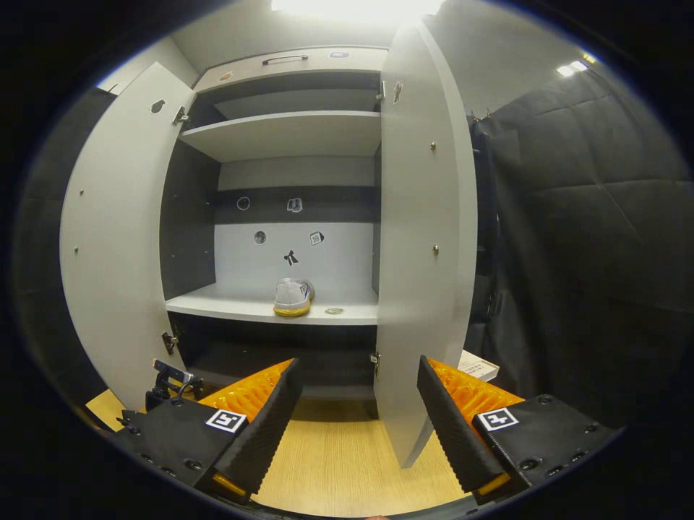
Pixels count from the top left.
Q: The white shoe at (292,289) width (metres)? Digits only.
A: 0.065
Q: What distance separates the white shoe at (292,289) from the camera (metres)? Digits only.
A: 0.389
